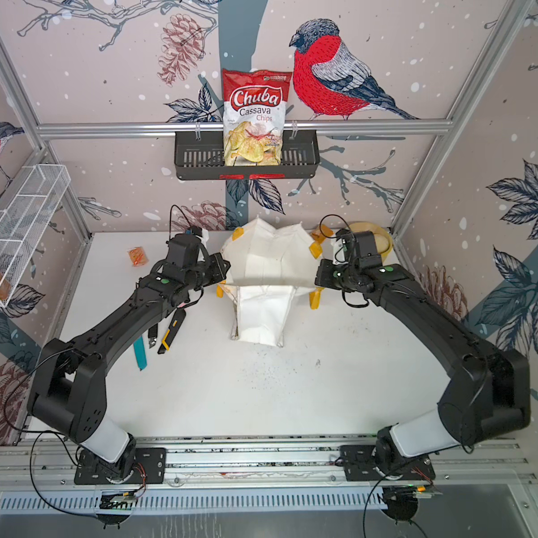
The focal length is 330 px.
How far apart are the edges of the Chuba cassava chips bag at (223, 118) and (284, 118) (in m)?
0.16
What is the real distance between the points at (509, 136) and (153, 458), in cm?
112.1
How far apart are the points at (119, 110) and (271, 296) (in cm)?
68.1
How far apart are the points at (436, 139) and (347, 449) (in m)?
0.91
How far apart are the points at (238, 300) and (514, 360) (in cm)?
49.6
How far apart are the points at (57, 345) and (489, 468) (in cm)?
95.9
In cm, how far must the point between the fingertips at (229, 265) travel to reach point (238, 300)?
11.2
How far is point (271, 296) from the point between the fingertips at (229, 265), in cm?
14.0
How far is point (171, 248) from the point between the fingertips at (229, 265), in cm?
23.6
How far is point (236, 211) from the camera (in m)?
1.23
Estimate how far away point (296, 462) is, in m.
0.76
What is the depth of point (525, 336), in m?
0.75
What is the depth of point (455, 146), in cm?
96.4
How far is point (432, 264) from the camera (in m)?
1.07
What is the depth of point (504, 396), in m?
0.46
